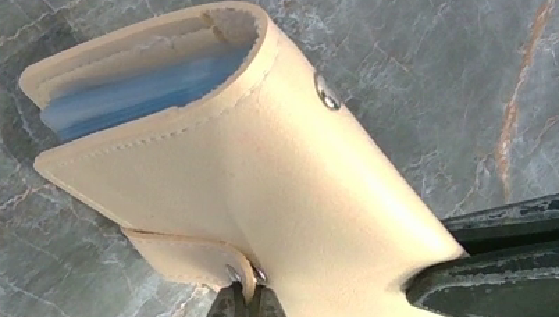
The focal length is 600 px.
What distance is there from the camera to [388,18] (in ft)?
0.668

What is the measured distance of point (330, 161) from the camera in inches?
4.20

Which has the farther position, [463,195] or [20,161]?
[463,195]

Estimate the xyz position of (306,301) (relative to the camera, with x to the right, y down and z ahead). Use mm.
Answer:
(6, 34, 139)

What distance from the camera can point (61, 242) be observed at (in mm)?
158

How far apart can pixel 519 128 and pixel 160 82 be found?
0.176 meters

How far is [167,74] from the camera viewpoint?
11.6cm

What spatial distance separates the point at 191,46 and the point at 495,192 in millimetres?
172

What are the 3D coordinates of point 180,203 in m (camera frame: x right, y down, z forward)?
(-0.020, 0.009, 0.122)

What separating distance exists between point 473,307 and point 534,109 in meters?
0.143

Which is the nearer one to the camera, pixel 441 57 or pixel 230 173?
pixel 230 173

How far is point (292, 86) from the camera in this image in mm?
100

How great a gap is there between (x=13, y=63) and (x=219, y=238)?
0.067 meters

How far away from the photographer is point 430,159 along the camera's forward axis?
0.223 meters

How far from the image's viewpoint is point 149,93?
11.6 centimetres

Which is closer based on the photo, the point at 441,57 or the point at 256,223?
the point at 256,223

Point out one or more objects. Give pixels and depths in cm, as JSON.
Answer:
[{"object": "blue layers", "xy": [131, 95], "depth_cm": 11.8}]

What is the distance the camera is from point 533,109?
249 mm
